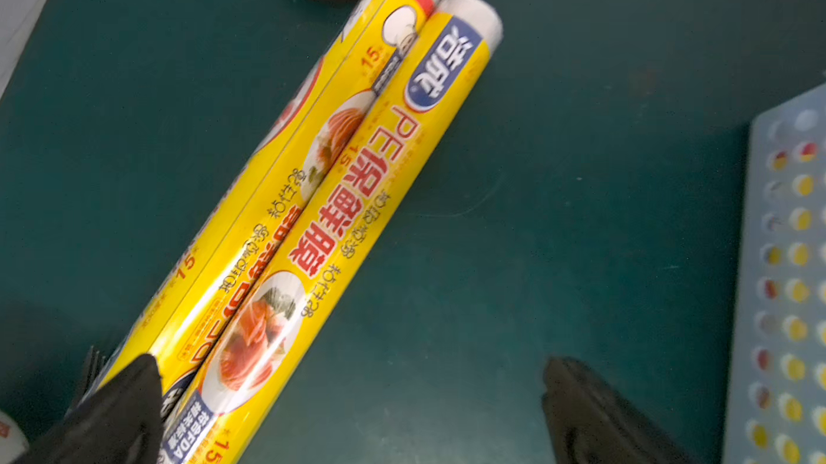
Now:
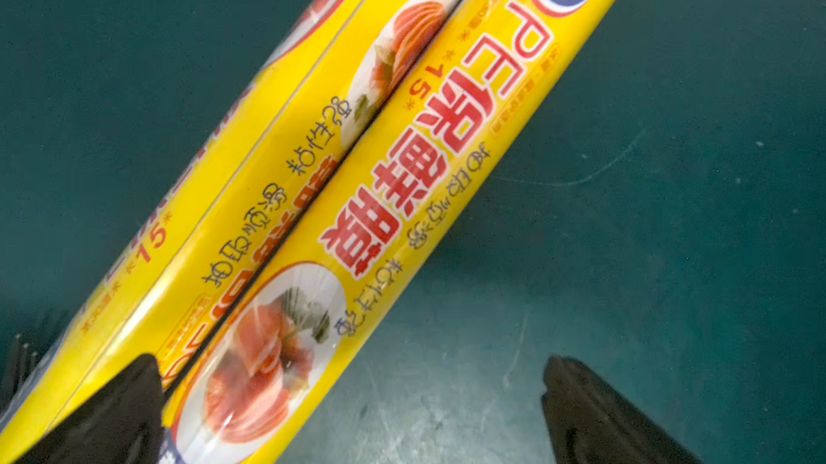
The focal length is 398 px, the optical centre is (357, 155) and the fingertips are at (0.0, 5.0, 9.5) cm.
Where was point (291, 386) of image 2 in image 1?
[273, 351]
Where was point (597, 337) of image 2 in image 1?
[486, 317]
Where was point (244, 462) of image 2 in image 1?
[246, 404]
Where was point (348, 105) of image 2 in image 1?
[304, 173]
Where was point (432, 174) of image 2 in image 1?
[353, 210]
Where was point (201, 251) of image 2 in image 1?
[217, 269]
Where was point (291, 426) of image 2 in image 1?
[276, 380]
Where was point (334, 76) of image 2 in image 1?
[294, 156]
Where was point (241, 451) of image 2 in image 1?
[244, 396]
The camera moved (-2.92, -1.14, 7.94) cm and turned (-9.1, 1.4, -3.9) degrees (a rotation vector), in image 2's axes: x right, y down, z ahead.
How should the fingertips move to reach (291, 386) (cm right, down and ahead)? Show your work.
Match in image 1: (273, 351)
Lens distortion: small
Corrected for the turn = (273, 351) rotated by (9.1, -1.4, 3.9) degrees = (258, 272)
Parallax in y = 272 - 386 = -114 px
Pixels from centre = 272 - 155 = 117 px
Depth = (focal length * move down - pixels from centre * move ahead) / parallax = (398 * (-1.14) - 117 * 7.94) / (-114) = (-453.72 - 928.98) / (-114) = -1382.7 / (-114) = 12.1 cm
Right of the camera ≈ -2.0 cm
Down from the camera ≈ 6.6 cm
Offset = (right, down, depth) - fingertips = (-2.0, 6.6, 12.1) - (0.0, 5.0, 9.5) = (-2.0, 1.6, 2.6) cm
Between the fingers? no
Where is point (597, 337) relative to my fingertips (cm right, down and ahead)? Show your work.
Match in image 1: (486, 317)
Lens distortion: small
Corrected for the turn = (486, 317) rotated by (9.1, -1.4, 3.9) degrees = (461, 254)
Parallax in x = 461 - 597 = -136 px
Pixels from centre = 461 - 357 = 104 px
Depth = (focal length * move right - pixels from centre * move ahead) / parallax = (398 * (-2.92) - 104 * 7.94) / (-136) = (-1162.16 - 825.76) / (-136) = -1987.92 / (-136) = 14.6 cm
Right of the camera ≈ 8.8 cm
Down from the camera ≈ 6.3 cm
Offset = (right, down, depth) - fingertips = (8.8, 6.3, 14.6) - (0.0, 5.0, 9.5) = (8.8, 1.3, 5.1) cm
Between the fingers? no
